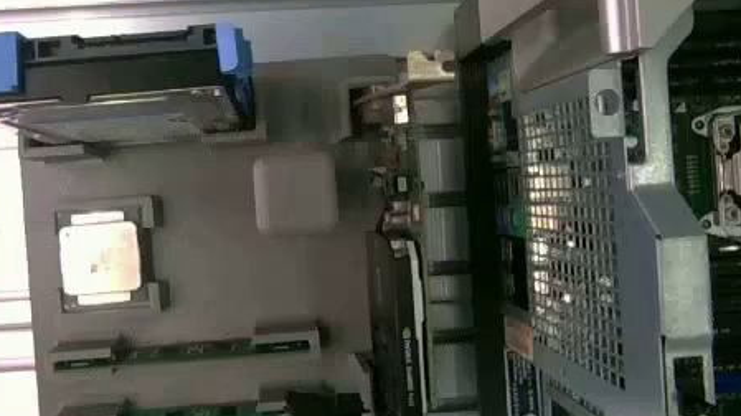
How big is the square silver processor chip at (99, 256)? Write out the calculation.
Real size ~ 4.8 cm
Opposite edges: (97, 214), (103, 303)
Apparent size = sqrt((103 - 97)**2 + (303 - 214)**2) = 89 px
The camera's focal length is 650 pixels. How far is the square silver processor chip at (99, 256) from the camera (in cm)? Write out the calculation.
Distance from the camera = focal length * real size / apparent size = 650 * 4.8 / 89 = 35.1 cm
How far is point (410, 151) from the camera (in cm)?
29.8
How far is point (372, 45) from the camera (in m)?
0.377
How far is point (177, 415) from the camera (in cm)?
35.5
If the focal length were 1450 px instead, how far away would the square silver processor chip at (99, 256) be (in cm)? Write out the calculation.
Distance from the camera = focal length * real size / apparent size = 1450 * 4.8 / 89 = 78.2 cm
